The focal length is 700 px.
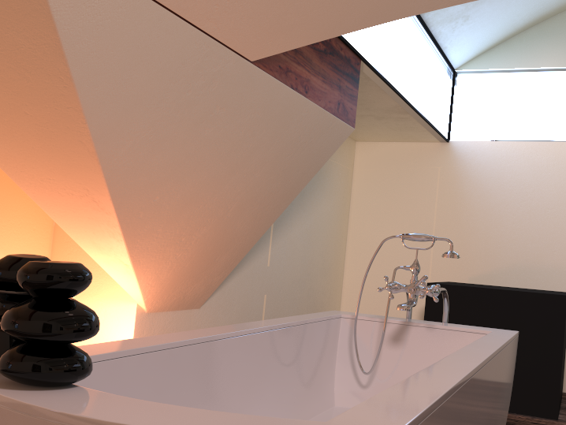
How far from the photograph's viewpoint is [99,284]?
11.1 feet

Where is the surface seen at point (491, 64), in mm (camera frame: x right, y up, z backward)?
(1709, 1214, -5747)

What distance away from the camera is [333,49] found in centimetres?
323

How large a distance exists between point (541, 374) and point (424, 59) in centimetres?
231

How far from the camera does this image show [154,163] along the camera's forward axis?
248 centimetres

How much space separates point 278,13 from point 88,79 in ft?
2.16

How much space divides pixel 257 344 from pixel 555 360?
2.78 m

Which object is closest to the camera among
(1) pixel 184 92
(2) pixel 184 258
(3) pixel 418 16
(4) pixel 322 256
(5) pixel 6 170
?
(1) pixel 184 92

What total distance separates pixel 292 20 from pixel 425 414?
151 cm

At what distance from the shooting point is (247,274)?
434 cm

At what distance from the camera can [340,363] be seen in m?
2.92

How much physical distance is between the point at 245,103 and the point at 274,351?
93 cm

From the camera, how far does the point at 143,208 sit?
104 inches

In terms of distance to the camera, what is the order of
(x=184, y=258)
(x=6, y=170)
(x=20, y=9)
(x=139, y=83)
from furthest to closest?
(x=184, y=258) → (x=6, y=170) → (x=139, y=83) → (x=20, y=9)

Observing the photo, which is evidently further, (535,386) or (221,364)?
(535,386)

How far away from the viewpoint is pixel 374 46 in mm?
3929

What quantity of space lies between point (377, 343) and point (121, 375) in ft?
5.09

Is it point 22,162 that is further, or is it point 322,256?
point 322,256

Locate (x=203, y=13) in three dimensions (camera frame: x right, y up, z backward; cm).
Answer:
(-23, 59, -207)

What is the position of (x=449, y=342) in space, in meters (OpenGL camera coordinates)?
(0.67, -0.52, -2.79)

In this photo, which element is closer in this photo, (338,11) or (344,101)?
(338,11)

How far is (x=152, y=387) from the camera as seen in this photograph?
167 cm

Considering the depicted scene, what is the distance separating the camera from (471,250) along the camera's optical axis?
5629 mm
